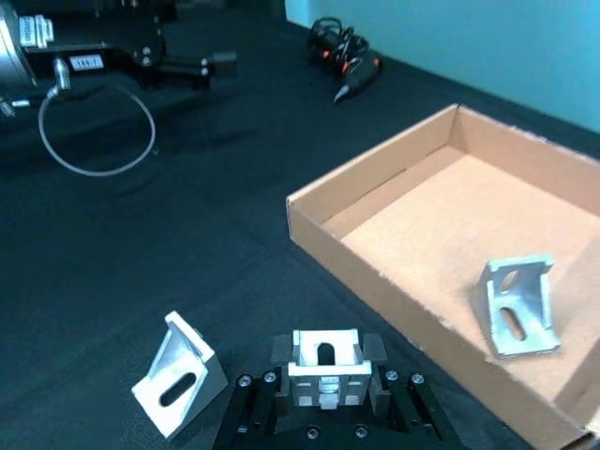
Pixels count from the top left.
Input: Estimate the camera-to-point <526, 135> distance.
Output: Roughly 30.4 cm.
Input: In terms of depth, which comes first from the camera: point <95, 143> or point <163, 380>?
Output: Pretty sure it's point <163, 380>.
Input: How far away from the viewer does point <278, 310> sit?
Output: Its depth is about 23.8 cm.
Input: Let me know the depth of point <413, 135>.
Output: I'd estimate 31.6 cm.
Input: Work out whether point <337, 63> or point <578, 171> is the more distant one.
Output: It's point <337, 63>.
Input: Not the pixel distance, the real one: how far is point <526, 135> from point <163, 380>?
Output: 32.4 cm or so.
